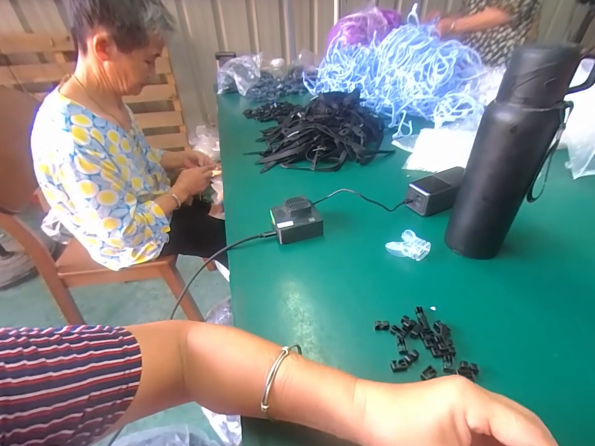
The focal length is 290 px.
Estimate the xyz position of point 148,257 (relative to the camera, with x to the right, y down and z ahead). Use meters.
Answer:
(-0.458, 0.105, 0.879)

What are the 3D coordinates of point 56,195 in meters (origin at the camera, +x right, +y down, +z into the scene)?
(-0.600, -0.069, 0.711)

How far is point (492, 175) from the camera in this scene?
0.359m

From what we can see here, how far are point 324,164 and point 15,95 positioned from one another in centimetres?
100.6

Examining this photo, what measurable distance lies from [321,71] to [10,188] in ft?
4.565

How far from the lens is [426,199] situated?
505 mm

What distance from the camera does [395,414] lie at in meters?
0.193

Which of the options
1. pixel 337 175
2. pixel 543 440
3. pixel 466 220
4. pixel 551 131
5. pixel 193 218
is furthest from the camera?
pixel 193 218

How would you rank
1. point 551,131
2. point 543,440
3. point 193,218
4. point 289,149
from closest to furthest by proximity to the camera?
point 543,440
point 551,131
point 289,149
point 193,218

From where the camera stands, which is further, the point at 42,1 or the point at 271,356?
the point at 42,1

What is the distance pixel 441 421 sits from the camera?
0.590 feet

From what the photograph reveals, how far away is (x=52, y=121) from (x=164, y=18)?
350 mm

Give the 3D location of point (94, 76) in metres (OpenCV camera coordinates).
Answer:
(-0.484, -0.351, 0.681)

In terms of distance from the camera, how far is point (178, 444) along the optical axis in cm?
66.5

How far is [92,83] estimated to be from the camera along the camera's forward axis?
0.696 metres

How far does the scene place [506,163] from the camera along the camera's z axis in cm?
34.1

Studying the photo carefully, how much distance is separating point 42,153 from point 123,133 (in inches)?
7.19

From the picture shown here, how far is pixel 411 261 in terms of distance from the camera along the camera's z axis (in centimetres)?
45.4

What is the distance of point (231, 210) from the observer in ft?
1.911

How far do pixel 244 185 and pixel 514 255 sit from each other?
1.692ft

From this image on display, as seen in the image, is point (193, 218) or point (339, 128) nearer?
point (339, 128)

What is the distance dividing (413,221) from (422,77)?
2.128 feet

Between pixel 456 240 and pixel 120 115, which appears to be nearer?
pixel 456 240
